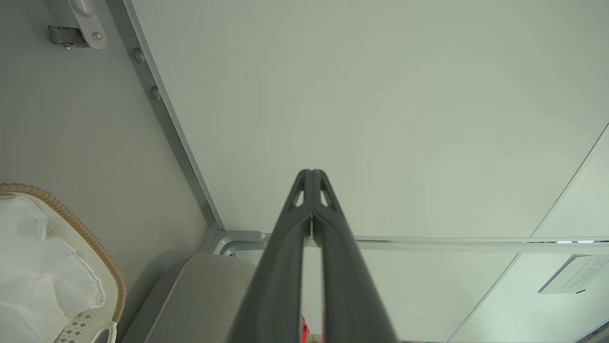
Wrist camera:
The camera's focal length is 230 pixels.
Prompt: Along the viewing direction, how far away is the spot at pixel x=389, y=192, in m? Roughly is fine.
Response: The camera is 0.74 m from the spot at pixel x=389, y=192.

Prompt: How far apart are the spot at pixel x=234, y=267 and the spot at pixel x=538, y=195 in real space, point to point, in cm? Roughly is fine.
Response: About 92 cm.

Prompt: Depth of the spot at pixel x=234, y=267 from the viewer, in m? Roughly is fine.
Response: Roughly 0.63 m from the viewpoint.

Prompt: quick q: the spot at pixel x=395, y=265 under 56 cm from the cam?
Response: Nope.

